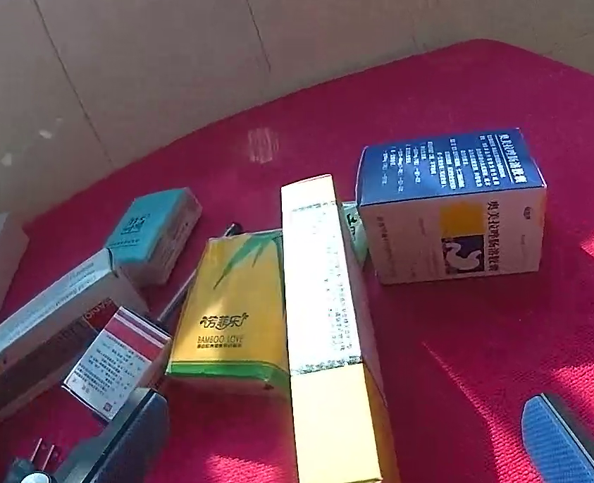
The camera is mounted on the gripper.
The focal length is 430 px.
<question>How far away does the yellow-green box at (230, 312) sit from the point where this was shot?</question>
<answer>18 cm</answer>
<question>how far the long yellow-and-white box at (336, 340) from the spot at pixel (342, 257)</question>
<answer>3 cm</answer>
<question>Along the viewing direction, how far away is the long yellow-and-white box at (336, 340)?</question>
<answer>12 cm</answer>
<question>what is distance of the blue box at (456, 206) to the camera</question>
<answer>17 cm</answer>
